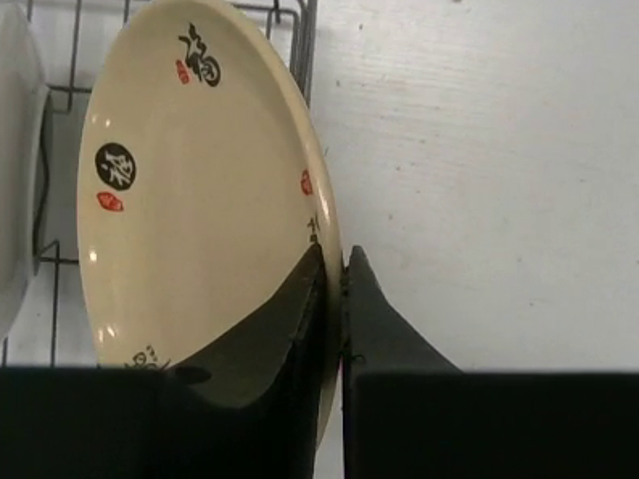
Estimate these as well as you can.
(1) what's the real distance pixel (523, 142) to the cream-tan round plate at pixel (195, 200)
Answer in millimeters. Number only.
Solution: 279
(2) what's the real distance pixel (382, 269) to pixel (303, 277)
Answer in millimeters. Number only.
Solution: 305
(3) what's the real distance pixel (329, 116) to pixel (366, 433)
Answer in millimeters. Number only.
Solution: 392
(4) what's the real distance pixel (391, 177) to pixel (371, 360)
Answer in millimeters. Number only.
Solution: 341
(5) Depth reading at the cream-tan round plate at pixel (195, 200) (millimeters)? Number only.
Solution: 197
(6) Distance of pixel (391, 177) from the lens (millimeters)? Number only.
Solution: 416
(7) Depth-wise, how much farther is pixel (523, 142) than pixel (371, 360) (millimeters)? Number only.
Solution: 326
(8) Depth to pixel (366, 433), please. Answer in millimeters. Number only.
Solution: 33
